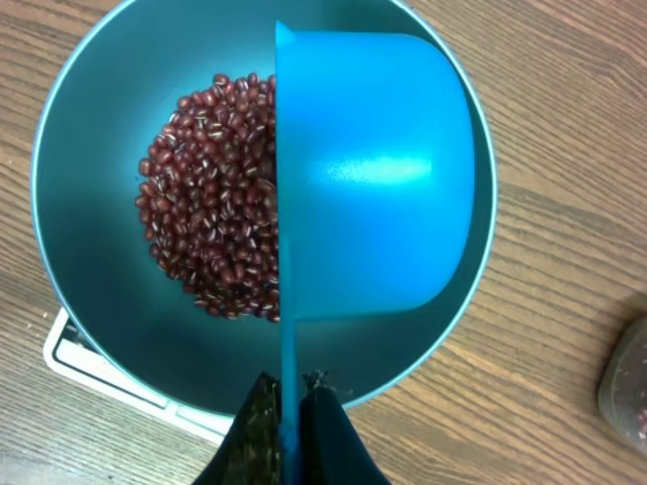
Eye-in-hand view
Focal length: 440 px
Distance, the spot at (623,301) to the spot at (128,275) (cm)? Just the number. 30.8
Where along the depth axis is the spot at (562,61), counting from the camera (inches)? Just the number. 11.1
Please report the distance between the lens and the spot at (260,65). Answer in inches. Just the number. 8.1
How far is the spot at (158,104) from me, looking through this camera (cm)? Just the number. 19.4
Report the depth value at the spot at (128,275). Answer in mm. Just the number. 183
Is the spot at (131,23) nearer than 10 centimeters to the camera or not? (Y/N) N
